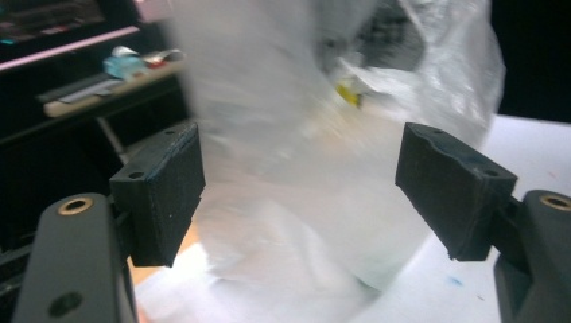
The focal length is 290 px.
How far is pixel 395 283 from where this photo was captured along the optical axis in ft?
0.928

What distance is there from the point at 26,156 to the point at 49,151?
10.0cm

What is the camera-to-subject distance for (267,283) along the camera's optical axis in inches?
12.45

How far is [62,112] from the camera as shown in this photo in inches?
36.45

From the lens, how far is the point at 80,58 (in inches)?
50.16

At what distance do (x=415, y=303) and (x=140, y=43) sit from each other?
1.539 metres

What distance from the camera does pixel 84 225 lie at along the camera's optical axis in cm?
6.3

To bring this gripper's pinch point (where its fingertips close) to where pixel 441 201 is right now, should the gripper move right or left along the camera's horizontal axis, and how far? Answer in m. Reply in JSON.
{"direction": "right", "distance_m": 0.043}

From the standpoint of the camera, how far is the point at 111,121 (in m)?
1.413

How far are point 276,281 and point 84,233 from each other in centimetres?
28.0

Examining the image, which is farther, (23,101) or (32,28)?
(23,101)

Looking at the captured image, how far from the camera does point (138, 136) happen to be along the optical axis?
153.0cm

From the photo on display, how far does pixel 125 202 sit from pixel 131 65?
126.2 cm

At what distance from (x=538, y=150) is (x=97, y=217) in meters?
0.498

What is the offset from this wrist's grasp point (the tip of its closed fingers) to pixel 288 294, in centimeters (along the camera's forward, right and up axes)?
(19.2, -0.2, -14.1)

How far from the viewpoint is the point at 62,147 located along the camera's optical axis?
4.483 ft

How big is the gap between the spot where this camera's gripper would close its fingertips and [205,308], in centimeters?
27.0

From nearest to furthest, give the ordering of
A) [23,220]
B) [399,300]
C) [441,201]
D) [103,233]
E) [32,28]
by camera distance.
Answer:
[103,233], [441,201], [399,300], [32,28], [23,220]

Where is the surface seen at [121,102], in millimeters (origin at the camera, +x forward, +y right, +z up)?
(942, -532, 192)

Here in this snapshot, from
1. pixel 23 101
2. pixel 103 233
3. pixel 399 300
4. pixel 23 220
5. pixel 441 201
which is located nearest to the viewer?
pixel 103 233

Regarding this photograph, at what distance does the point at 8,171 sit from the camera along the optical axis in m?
1.365

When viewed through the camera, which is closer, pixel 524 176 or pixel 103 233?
pixel 103 233

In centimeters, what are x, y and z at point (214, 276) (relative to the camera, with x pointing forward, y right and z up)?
(33.9, -8.3, -13.3)

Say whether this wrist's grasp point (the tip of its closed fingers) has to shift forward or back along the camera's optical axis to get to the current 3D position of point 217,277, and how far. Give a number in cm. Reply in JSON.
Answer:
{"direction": "forward", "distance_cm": 22.9}

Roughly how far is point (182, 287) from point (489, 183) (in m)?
0.345

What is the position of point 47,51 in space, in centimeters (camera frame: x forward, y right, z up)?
(117.0, -96.1, 44.6)
